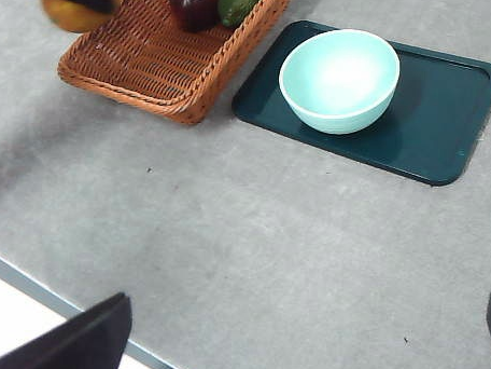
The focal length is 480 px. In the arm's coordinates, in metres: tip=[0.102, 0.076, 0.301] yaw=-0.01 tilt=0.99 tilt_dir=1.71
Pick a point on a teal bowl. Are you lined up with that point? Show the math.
Teal bowl: at (339, 76)
Spot straight below the gripper: below the picture
Gap right in the picture ≈ -0.021 m
Gap up in the picture ≈ 0.358 m
Picture right, in the arm's axes = (cos(yaw), sin(yaw)) = (cos(-0.01), sin(-0.01)) = (1.000, -0.010)
Picture up, in the arm's axes = (-sin(yaw), cos(yaw)) = (0.010, 1.000)
Move = gap right × picture right + gap up × picture up = -0.021 × (1.000, -0.010) + 0.358 × (0.010, 1.000) = (-0.017, 0.358) m
New position = tip + move = (0.102, 0.076) + (-0.017, 0.358) = (0.085, 0.434) m
Length of the move = √((-0.017)² + 0.358²) = 0.358 m
Lined up (within 0.02 m)? 0.358 ≥ 0.02, so no
